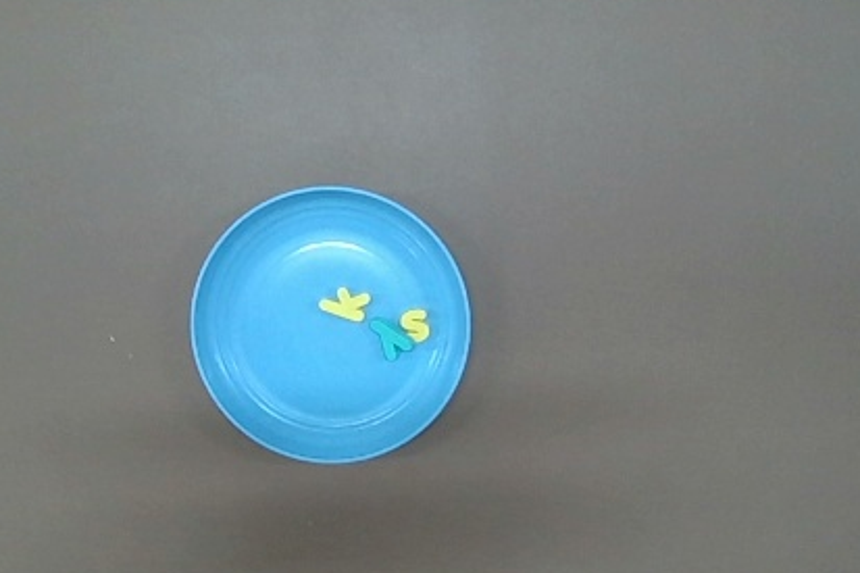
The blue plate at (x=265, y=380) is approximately 19.9 cm in width.
